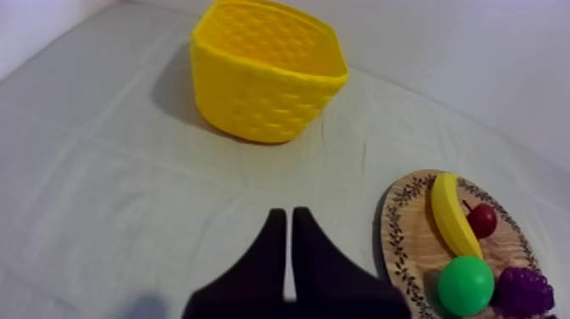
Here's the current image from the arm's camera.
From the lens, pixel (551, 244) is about 18 inches away.
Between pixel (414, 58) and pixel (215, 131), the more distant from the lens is pixel (414, 58).
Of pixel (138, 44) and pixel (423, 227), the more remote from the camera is pixel (138, 44).
